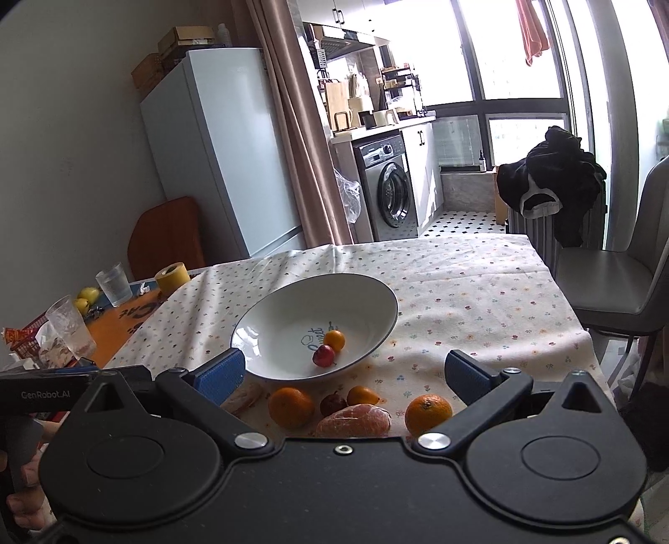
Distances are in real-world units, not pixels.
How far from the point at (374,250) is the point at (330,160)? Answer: 92.5 cm
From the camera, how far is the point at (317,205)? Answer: 136.4 cm
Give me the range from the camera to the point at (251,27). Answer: 104.5 cm
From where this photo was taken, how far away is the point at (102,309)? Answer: 67.2 cm
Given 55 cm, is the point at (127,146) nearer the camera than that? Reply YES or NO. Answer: NO
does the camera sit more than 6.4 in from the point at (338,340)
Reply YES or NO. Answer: YES
